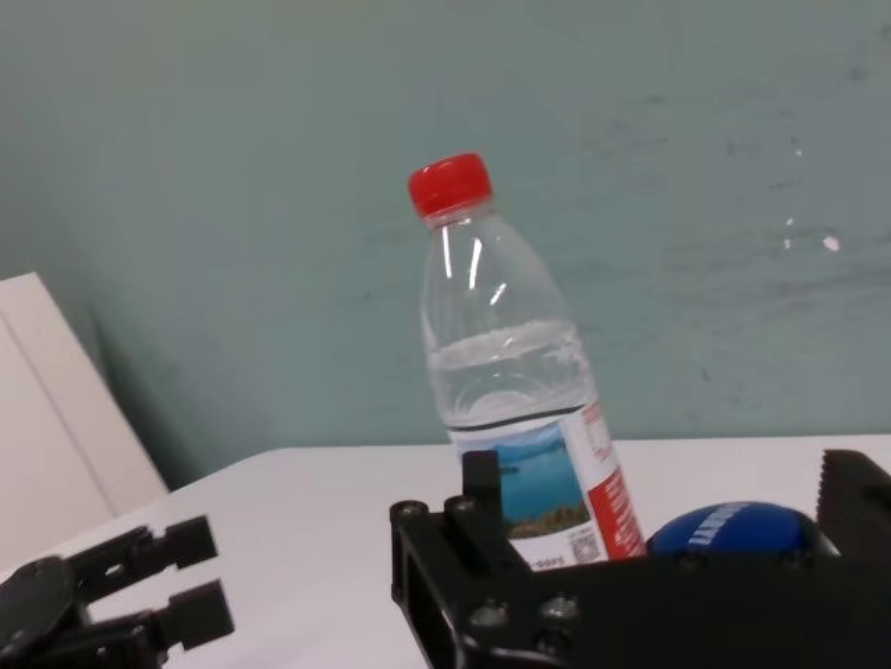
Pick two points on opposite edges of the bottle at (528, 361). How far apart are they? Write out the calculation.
True size ≈ 6.1 cm
Endpoints: (433, 393), (580, 344)
Size in the image = √((580 − 433)² + (393 − 344)²) = 155 px
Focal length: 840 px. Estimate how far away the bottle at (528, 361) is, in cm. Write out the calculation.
Depth = focal length × true size / size in the image = 840 × 6.1 / 155 = 33.1 cm
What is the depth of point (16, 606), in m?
0.309
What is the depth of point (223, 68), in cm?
87.5
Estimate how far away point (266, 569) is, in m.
0.638
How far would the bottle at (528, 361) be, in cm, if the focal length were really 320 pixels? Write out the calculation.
Depth = focal length × true size / size in the image = 320 × 6.1 / 155 = 12.6 cm
